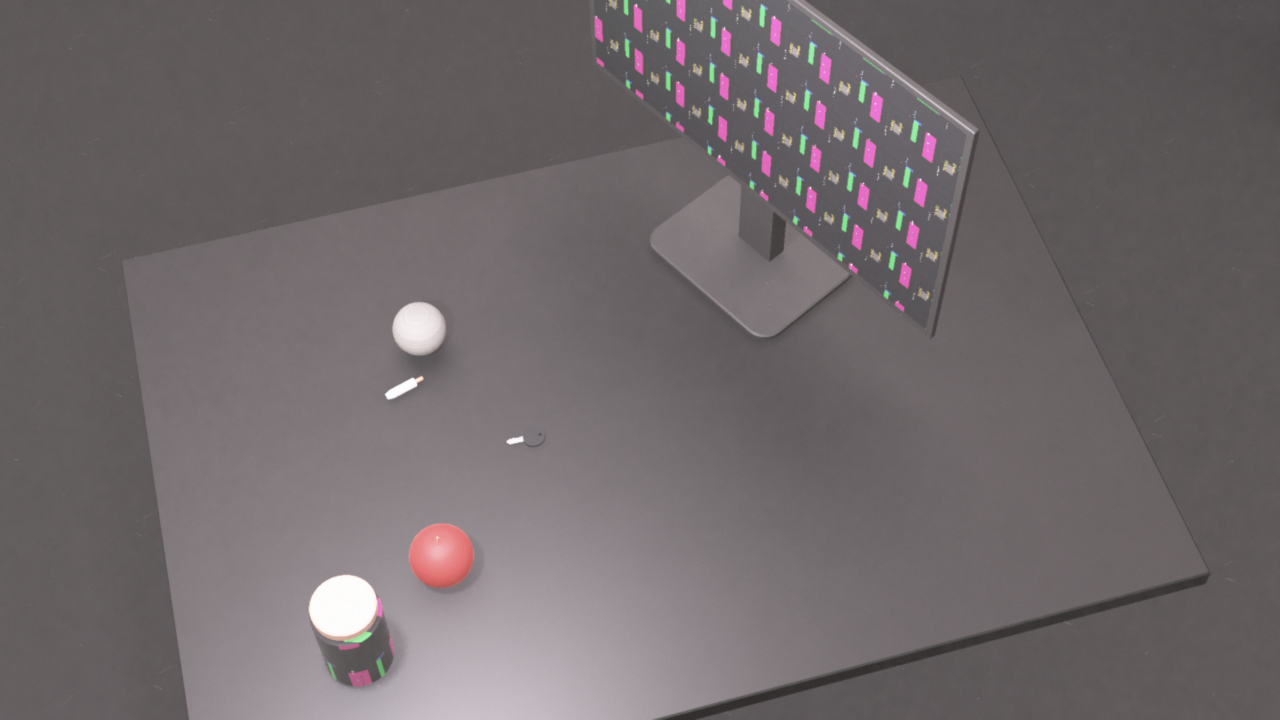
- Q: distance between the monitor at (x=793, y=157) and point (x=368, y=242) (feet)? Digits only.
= 1.9
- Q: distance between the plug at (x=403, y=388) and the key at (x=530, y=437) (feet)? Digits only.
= 0.5
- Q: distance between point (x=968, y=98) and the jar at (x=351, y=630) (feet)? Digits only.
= 3.6
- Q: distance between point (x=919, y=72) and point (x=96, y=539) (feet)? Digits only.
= 5.9
